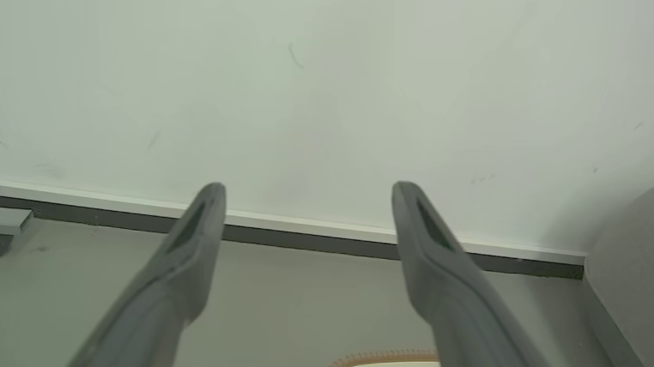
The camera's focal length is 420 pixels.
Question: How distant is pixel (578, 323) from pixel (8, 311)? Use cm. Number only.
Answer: 96.7

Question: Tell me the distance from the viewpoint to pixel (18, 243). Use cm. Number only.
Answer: 67.5

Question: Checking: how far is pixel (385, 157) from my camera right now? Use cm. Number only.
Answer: 72.9

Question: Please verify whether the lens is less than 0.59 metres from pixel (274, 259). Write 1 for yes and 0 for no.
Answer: 0

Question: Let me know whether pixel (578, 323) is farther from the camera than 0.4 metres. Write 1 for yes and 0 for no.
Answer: 1

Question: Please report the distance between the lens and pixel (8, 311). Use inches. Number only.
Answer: 22.6

